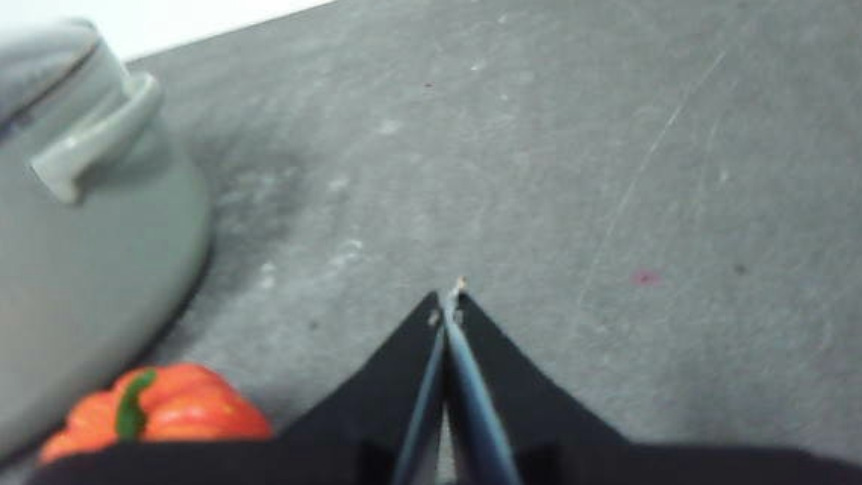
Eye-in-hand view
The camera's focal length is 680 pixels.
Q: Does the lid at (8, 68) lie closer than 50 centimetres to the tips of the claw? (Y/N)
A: Y.
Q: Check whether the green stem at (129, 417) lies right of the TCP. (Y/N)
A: N.
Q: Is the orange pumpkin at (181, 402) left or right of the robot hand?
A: Left, that's it.
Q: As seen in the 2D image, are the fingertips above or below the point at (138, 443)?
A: The fingertips appear above the point at (138, 443) in the 2D image.
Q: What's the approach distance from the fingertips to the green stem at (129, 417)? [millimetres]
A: Around 71 millimetres forward.
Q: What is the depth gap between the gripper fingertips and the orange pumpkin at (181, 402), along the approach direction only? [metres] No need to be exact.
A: Roughly 0.07 metres ahead of the tips.
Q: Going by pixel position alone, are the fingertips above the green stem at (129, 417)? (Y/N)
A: Y.
